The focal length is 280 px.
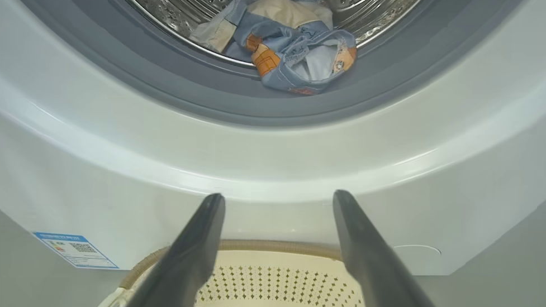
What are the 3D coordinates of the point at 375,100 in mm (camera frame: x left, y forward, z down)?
(-73, 191, -38)

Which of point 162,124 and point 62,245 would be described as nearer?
point 162,124

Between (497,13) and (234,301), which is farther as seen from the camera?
(234,301)

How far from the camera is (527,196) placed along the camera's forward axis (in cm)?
22.9

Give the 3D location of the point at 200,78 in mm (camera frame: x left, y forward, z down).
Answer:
(54, 210, -57)

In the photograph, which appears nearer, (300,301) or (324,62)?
(324,62)

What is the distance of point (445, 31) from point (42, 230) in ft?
1.411

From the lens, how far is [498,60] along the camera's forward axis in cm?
15.8

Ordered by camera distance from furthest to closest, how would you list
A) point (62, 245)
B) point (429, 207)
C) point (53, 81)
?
point (62, 245) > point (429, 207) > point (53, 81)

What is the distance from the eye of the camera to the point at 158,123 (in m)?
0.213

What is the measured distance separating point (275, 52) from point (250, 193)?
0.426 feet

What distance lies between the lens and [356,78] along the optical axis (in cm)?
18.9

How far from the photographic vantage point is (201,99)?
20.4 cm

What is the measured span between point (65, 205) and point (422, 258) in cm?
39.6

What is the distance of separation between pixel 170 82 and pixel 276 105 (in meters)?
0.077

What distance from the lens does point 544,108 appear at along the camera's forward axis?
0.164 metres

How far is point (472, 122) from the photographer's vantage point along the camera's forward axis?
188 millimetres

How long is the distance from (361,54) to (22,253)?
0.575 m

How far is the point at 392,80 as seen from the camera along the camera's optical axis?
0.177m

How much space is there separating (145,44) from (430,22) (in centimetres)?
19.9

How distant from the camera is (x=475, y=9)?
139 mm

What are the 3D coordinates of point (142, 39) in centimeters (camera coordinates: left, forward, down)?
(9.9, 21.0, -8.6)

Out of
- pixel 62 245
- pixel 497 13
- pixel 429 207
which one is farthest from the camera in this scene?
pixel 62 245
